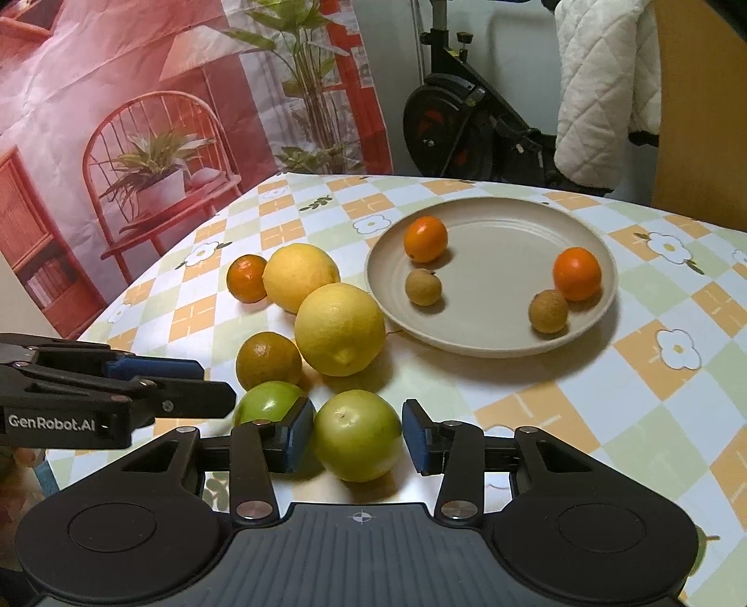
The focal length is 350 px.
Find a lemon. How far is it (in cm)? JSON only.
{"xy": [341, 334], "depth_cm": 19.5}
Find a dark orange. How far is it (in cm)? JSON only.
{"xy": [245, 283], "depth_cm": 29.4}
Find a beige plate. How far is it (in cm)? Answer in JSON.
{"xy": [504, 243], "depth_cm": 28.2}
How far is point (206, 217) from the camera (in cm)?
90.2
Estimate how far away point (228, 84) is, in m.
0.72
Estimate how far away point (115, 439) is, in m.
0.10
